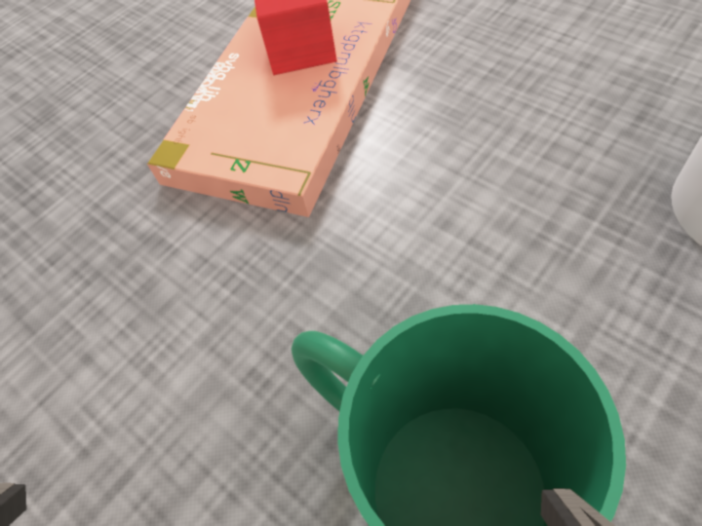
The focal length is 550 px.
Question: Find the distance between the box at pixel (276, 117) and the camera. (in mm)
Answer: 333 mm

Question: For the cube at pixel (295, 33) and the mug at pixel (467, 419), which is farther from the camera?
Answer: The cube

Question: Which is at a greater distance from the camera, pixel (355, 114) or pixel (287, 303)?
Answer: Pixel (355, 114)

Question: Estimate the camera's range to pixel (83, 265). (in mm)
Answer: 316 mm

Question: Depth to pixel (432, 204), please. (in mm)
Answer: 311 mm

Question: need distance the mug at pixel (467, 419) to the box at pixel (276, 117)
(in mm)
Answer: 205 mm

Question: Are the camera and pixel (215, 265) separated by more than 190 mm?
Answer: Yes

